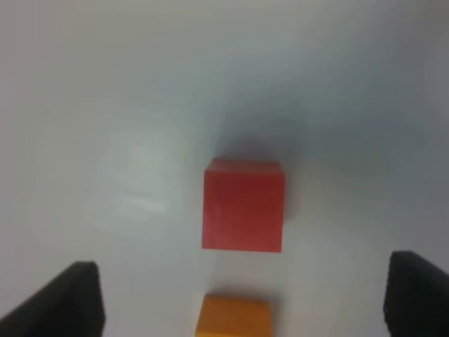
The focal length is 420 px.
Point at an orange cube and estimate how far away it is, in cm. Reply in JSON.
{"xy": [225, 317], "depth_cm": 23.5}
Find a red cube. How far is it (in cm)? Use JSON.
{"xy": [243, 191], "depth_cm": 20.3}
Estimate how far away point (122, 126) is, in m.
0.244
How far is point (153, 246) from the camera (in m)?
0.254
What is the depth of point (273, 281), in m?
0.253
